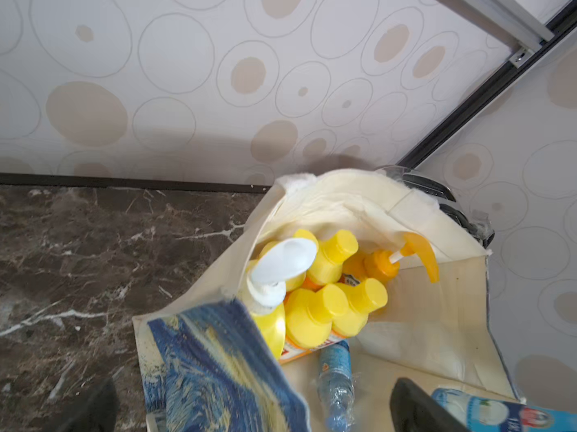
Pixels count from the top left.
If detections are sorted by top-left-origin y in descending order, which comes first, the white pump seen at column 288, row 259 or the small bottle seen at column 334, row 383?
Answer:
the small bottle
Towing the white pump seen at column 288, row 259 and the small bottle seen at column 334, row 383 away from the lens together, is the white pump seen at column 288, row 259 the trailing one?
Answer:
yes
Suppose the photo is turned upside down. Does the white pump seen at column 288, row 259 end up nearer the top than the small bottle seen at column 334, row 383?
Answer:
no
